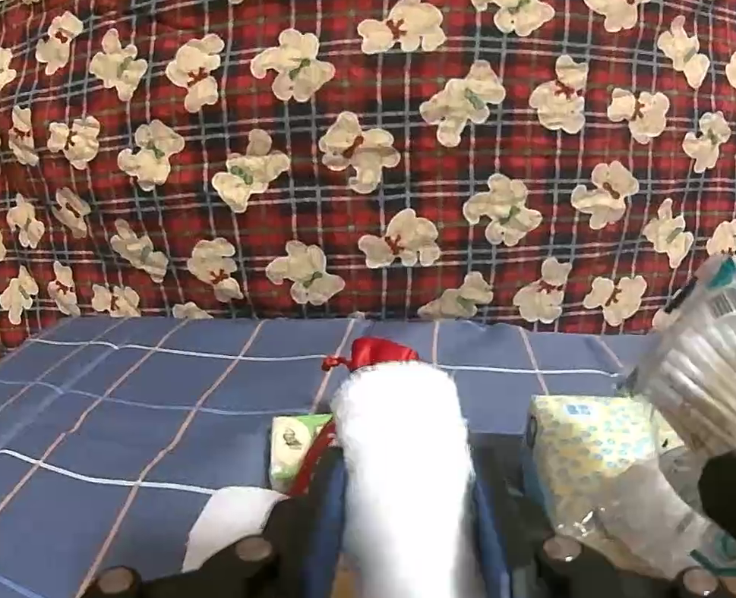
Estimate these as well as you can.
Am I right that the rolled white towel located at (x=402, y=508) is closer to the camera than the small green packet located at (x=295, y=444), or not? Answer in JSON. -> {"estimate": true}
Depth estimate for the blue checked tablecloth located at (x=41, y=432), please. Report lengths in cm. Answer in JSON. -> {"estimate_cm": 27.5}
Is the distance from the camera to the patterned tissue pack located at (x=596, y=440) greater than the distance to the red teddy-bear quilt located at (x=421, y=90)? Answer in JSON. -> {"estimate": false}
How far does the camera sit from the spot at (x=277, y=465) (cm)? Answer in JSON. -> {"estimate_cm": 22.9}
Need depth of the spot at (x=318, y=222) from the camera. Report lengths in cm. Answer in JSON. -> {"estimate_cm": 43.7}
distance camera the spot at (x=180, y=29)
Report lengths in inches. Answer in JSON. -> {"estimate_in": 14.7}
